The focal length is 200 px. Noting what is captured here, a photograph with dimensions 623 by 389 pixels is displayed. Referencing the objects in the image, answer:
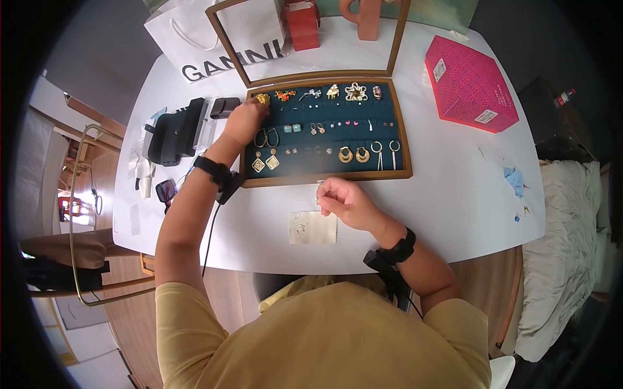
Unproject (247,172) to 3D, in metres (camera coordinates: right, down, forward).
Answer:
(-0.153, -0.051, 0.398)

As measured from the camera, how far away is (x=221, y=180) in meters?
0.312

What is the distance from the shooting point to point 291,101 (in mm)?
413

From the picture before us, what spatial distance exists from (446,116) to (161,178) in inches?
30.20

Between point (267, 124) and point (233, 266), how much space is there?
323 mm

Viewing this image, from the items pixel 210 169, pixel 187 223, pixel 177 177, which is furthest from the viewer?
pixel 177 177

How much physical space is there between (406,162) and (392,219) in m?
0.128

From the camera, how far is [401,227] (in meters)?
0.320

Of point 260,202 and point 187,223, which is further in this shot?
point 260,202

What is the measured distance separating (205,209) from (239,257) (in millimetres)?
151

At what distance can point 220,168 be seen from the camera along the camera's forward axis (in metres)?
0.303

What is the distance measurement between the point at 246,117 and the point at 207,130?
0.618ft

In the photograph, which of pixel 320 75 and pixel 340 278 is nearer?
pixel 320 75

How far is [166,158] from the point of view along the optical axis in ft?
1.388

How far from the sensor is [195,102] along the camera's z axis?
42.8cm

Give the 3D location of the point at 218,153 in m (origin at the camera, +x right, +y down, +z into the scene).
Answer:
(-0.176, -0.075, 0.304)

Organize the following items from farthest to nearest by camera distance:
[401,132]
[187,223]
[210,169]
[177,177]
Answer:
[177,177] > [401,132] > [210,169] > [187,223]

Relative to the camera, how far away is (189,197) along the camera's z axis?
263 millimetres

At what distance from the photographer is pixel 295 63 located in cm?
44.5

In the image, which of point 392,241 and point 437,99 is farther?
point 437,99

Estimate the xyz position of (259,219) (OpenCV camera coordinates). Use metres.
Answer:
(-0.130, 0.047, 0.407)

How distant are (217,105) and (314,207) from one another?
344mm

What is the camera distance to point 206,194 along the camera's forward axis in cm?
28.7
